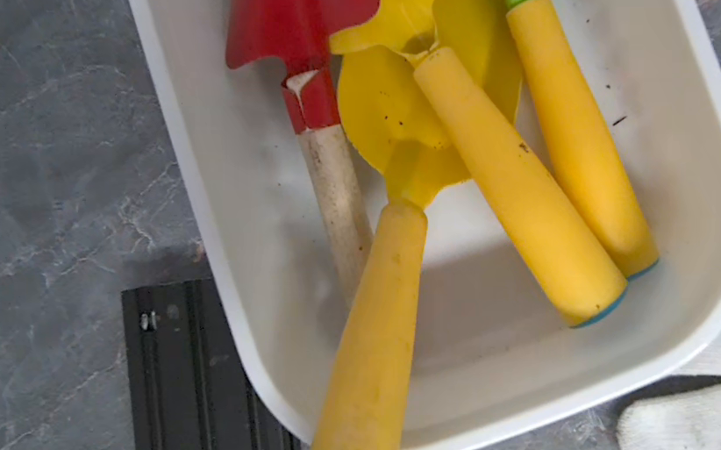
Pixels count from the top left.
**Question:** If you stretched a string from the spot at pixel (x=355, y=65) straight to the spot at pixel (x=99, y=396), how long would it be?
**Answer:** 17.2 centimetres

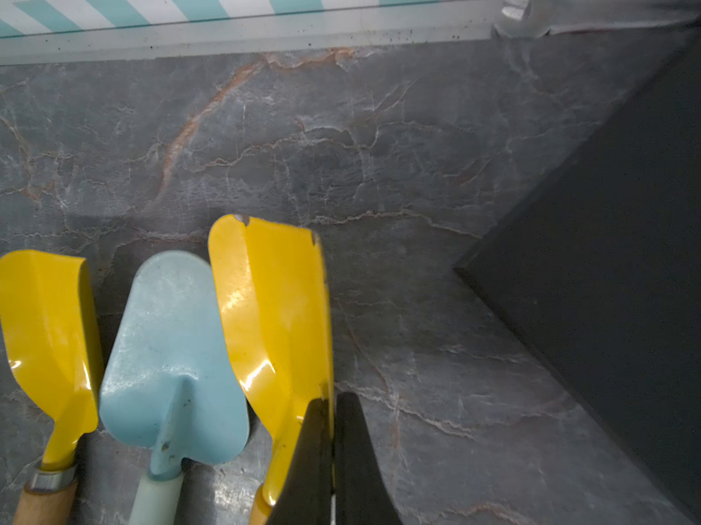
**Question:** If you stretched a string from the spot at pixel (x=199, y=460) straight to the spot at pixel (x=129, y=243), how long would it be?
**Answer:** 11.0 centimetres

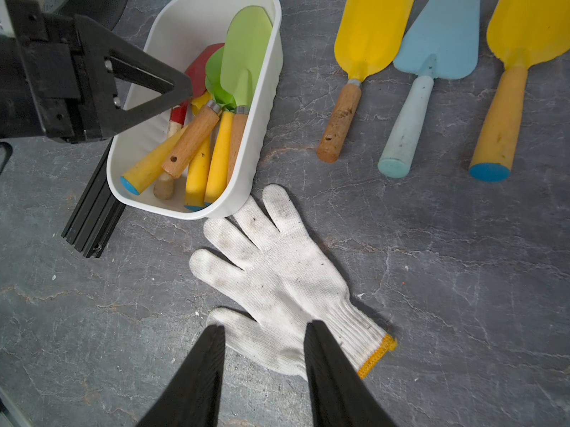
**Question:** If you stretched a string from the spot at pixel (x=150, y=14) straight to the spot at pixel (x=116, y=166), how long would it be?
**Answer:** 28.6 centimetres

